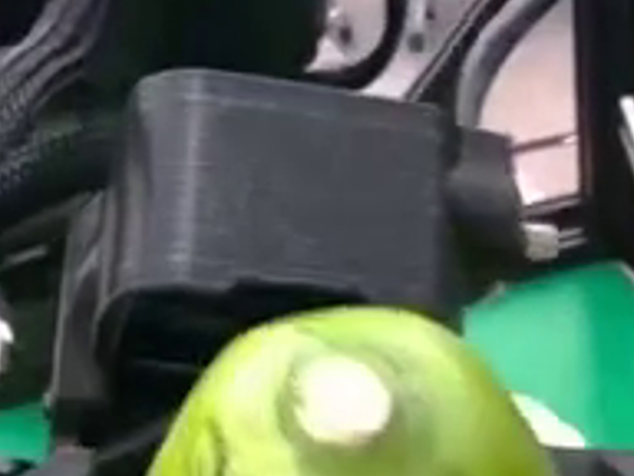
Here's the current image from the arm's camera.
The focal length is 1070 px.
**Please compute the straight-line distance between the point at 318,471 and the point at 279,305. (in centimetres)**
roughly 5.7 cm

**Please compute the straight-line distance between the point at 249,471 and the point at 371,160. (in centimetres)**
roughly 7.0 cm

**Please compute the straight-line distance between the point at 331,299 and the point at 384,381. (in centimetres)**
roughly 4.8 cm

**How much further from the lens than the point at 318,471 is the point at 371,160? (in centimetres)**
By about 6.2 cm.

**Would you say the point at 331,299 or the point at 97,24 is farther from the camera?**
The point at 97,24.

**The point at 279,305 and the point at 384,381: which of them is farther from the lens?**
The point at 279,305 is further.

